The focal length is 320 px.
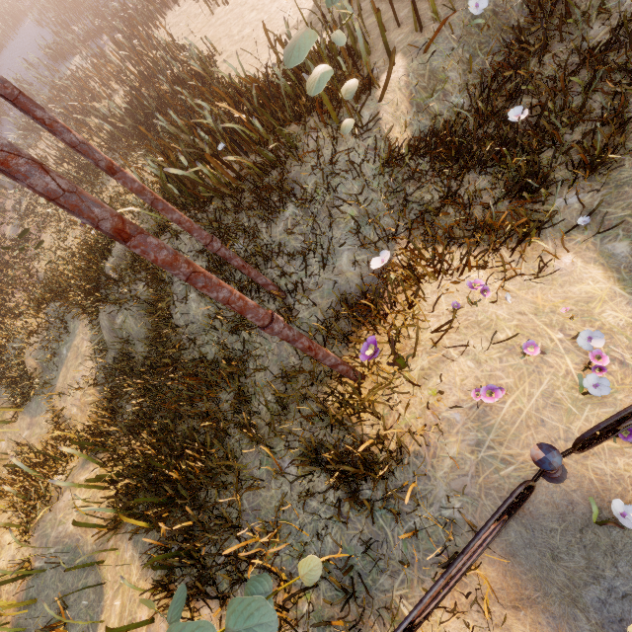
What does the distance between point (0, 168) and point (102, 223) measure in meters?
0.45

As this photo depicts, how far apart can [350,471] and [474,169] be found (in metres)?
4.30

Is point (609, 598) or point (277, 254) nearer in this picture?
point (609, 598)

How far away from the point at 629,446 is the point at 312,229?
4.60m

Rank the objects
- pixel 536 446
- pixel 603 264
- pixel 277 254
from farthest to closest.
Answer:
1. pixel 277 254
2. pixel 603 264
3. pixel 536 446

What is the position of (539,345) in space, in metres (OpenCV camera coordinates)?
(2.20, 0.29, 3.10)

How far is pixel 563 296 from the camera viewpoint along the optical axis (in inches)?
133

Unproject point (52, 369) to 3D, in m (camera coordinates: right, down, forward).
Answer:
(-8.16, 1.67, 9.80)

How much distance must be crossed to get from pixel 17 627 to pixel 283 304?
7.69 m

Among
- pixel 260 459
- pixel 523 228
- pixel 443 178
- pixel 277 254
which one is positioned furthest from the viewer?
pixel 277 254

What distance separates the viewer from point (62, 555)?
6094 millimetres

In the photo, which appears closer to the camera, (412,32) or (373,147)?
(373,147)

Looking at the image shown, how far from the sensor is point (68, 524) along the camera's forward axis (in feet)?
21.0

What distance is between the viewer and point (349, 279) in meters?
5.06

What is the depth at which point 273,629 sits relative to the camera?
207 cm

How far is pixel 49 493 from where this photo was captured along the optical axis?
6988mm

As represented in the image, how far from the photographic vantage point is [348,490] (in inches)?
142

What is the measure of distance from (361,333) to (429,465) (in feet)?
6.45

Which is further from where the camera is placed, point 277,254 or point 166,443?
point 166,443

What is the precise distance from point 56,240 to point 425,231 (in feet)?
49.8

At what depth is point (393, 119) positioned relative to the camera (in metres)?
5.06

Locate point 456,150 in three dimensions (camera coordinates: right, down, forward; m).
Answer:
(2.09, -2.46, 4.70)

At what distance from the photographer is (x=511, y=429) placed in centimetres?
290
